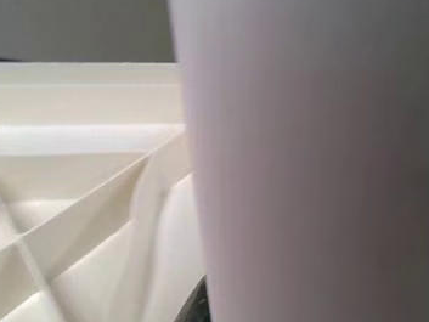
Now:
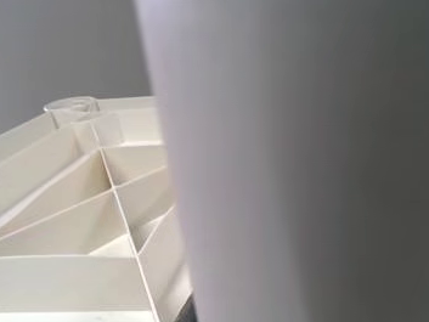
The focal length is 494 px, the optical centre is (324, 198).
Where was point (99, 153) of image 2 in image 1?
out of view
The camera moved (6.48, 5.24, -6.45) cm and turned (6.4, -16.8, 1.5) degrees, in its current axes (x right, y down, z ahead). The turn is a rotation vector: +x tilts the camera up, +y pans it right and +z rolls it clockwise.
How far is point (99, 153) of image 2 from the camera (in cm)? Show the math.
Same point in image 1: out of view, so can't triangulate
Depth by eye ~ 36.7 cm
